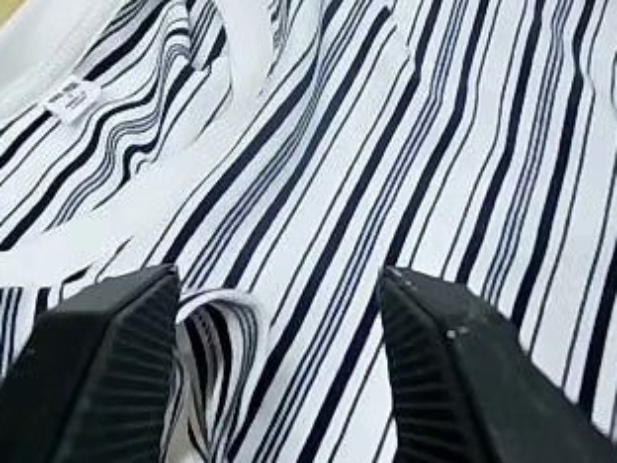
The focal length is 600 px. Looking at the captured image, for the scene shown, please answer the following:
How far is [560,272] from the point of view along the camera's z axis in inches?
6.48

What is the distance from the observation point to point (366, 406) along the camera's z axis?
141mm

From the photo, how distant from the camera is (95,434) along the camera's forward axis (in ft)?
0.206

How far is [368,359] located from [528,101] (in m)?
0.106

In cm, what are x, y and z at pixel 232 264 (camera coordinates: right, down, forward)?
(-2.0, 0.9, 15.7)

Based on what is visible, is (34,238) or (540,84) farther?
(540,84)

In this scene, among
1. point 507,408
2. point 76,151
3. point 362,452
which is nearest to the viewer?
point 507,408

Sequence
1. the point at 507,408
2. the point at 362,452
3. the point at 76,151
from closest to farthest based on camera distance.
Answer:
the point at 507,408 < the point at 362,452 < the point at 76,151

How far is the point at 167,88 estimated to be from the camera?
0.189m

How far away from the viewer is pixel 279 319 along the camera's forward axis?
0.151 metres

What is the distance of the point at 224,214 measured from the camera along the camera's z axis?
16.5 centimetres

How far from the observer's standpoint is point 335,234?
0.165 m

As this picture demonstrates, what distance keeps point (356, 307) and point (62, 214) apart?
0.275 feet

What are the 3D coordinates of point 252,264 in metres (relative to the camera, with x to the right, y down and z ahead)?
(-0.015, 0.009, 0.158)

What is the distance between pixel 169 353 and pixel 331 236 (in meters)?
0.079

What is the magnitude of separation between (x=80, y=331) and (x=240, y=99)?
0.130 meters

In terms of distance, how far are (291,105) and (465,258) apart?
71 millimetres

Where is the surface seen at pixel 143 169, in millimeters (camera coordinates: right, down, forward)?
(-48, -18, 172)

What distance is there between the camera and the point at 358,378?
0.473 ft

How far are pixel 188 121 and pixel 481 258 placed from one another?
0.095 m

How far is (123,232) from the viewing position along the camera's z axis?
0.160 m

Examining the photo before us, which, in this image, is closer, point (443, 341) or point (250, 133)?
point (443, 341)
